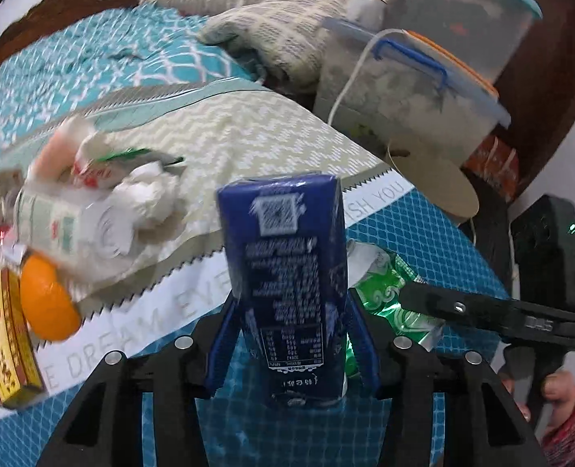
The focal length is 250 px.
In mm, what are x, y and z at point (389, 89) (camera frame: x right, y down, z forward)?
(213, -306, 429)

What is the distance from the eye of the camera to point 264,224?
8.0cm

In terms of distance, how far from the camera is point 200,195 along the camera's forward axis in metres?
0.238

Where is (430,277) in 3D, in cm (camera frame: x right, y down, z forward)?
(14.9, 4.6, 22.6)

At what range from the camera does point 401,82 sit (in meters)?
0.403

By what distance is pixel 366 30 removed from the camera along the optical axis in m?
0.358

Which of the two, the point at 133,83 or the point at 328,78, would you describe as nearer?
the point at 133,83

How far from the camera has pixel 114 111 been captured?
326 mm

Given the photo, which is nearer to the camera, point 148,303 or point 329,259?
point 329,259

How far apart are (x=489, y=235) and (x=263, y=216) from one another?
33.90 inches

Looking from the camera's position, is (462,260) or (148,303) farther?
(462,260)

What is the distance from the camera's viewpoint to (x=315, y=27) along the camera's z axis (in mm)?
463

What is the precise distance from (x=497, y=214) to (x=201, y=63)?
1.102 meters

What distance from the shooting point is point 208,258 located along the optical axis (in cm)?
19.6

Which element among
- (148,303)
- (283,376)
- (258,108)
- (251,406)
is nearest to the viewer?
(283,376)

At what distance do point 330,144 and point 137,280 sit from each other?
308mm

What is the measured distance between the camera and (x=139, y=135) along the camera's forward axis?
0.989ft

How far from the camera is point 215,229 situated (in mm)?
215

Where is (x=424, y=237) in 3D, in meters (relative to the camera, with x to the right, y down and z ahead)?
(0.160, 0.004, 0.260)

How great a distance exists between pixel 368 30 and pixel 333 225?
0.516 metres

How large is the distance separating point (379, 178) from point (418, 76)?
0.933 ft

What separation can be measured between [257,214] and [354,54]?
531 millimetres

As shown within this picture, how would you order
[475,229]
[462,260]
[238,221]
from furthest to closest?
[475,229] > [462,260] > [238,221]
